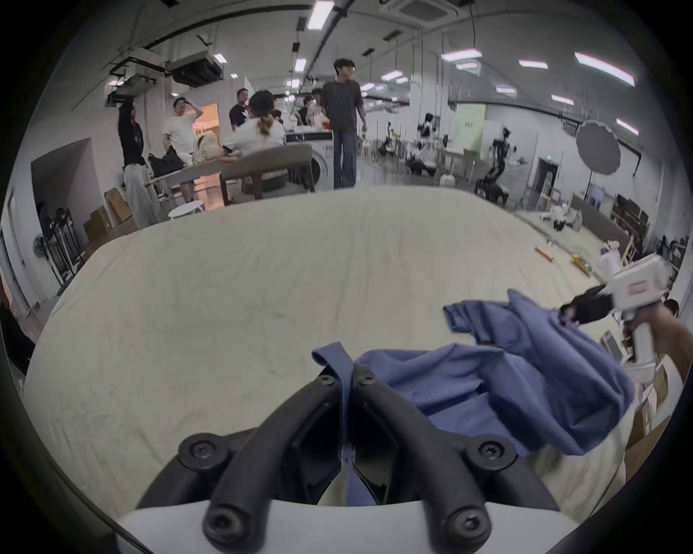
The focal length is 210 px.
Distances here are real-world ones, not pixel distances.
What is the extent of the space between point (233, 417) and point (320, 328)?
0.505ft

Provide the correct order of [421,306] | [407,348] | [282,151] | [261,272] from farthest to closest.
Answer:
[282,151], [261,272], [421,306], [407,348]

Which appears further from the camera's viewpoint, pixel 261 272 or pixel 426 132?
pixel 426 132

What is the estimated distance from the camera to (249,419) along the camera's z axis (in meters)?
0.162

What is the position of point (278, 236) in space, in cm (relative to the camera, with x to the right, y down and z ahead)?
(-16.2, -9.7, 45.9)

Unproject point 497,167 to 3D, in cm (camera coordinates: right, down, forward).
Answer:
(294.9, -215.9, 291.9)

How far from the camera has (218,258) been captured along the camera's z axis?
385 mm

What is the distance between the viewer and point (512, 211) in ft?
9.447

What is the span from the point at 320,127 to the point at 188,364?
1.982 meters

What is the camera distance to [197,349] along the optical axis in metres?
0.217

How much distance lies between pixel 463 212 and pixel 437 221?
193mm

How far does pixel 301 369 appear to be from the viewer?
215 millimetres

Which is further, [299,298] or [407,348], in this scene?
[299,298]

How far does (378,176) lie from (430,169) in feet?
4.536

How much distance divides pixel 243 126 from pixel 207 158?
19.80 inches

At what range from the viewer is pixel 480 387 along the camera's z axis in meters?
0.146

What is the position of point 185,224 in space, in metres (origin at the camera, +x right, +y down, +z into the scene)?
(-0.570, -0.185, 0.559)

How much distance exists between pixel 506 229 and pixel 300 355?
29.65 inches

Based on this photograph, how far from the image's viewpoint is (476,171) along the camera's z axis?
3963 mm

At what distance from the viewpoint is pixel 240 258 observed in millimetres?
384

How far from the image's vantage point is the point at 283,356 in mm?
225

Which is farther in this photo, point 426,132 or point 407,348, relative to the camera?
point 426,132

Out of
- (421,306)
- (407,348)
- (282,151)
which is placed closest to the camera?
(407,348)
